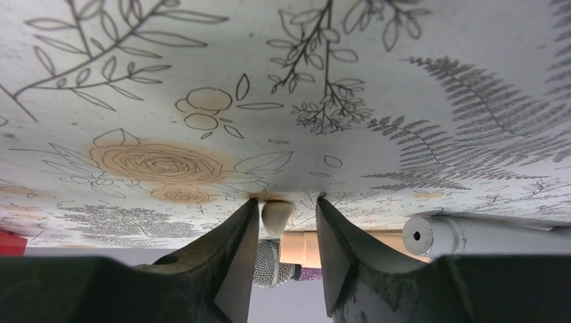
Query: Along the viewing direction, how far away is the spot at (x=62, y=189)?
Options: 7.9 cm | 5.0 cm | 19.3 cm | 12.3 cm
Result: 12.3 cm
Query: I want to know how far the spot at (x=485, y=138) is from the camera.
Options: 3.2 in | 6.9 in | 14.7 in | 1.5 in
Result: 3.2 in
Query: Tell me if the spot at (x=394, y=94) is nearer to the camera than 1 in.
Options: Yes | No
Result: No
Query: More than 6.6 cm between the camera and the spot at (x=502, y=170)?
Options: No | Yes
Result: Yes
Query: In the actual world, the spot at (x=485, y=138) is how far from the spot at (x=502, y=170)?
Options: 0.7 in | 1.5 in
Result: 1.5 in
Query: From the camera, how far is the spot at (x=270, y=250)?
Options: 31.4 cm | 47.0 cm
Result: 31.4 cm
